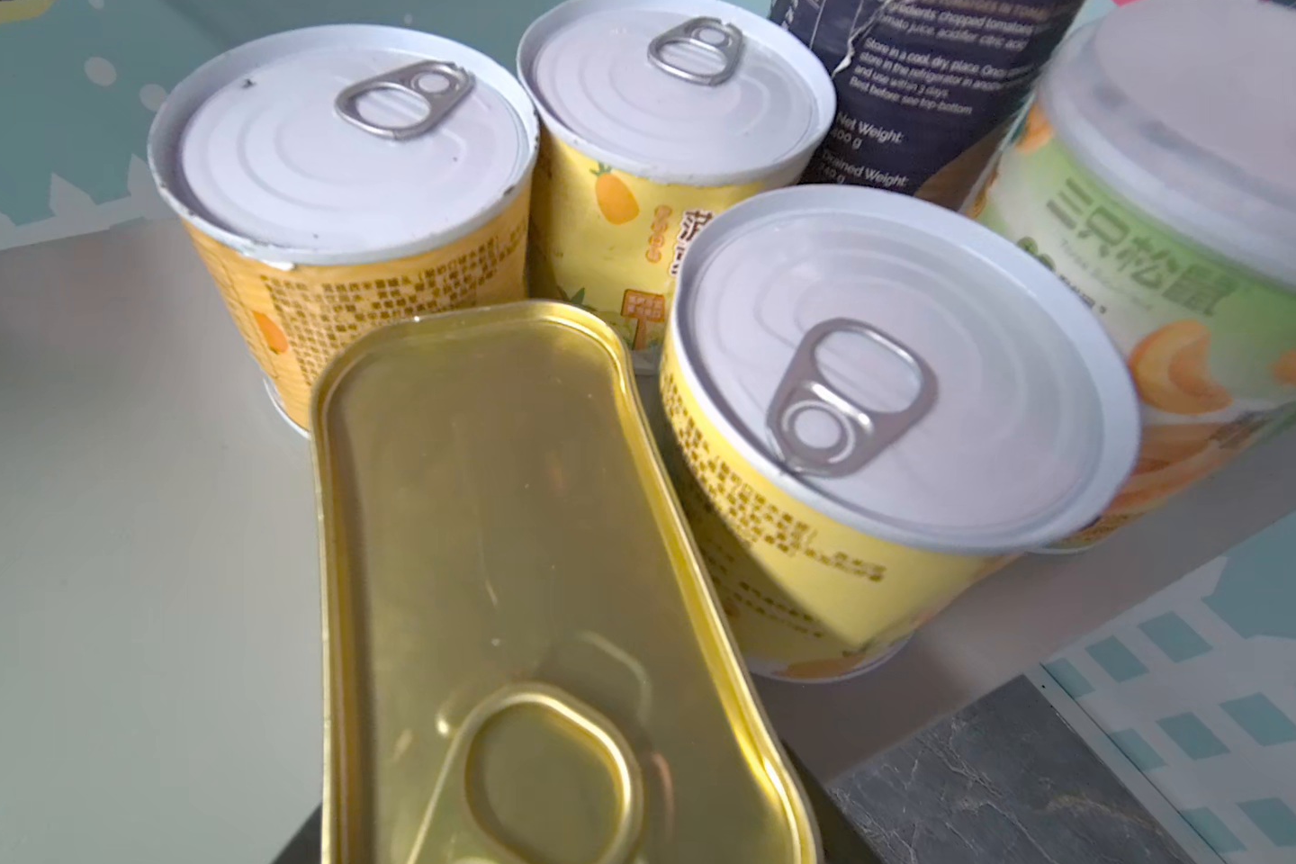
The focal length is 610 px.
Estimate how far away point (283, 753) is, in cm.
11.7
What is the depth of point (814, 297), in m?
0.108
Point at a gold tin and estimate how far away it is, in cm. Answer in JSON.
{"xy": [571, 842], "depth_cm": 6.9}
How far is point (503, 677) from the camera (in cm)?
7.9
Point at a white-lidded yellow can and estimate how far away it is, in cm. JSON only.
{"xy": [679, 93], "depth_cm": 14.2}
